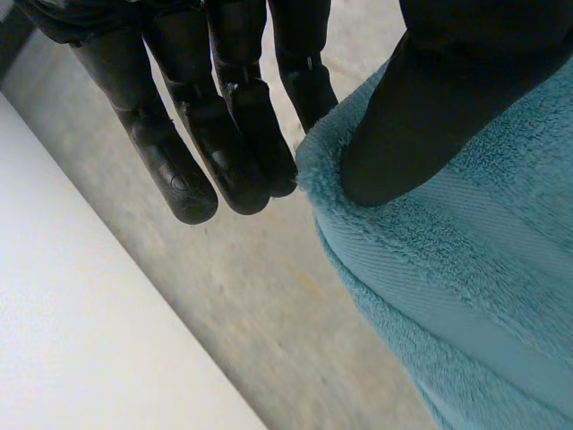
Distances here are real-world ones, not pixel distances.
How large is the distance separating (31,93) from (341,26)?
0.816 meters

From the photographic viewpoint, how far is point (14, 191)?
68.5 cm

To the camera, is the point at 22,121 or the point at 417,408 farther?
the point at 22,121

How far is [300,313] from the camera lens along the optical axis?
1.923 ft

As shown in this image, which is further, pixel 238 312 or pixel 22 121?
pixel 22 121

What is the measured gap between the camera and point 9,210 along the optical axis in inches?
25.25

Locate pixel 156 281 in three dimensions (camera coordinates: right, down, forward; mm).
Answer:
(-261, 127, 698)

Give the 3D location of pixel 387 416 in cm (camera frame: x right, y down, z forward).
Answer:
(14.7, 29.2, 51.3)

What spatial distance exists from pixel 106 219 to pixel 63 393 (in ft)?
1.267

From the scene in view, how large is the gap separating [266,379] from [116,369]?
0.234 meters

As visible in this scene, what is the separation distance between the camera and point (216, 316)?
0.638 meters

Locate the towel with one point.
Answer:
[466, 296]

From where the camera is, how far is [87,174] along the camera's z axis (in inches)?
31.08

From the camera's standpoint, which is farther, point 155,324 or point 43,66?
point 43,66

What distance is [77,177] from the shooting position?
80.0 cm

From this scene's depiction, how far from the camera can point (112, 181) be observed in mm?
763

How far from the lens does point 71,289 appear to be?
1.932 feet

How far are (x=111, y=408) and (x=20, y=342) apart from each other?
0.155 metres
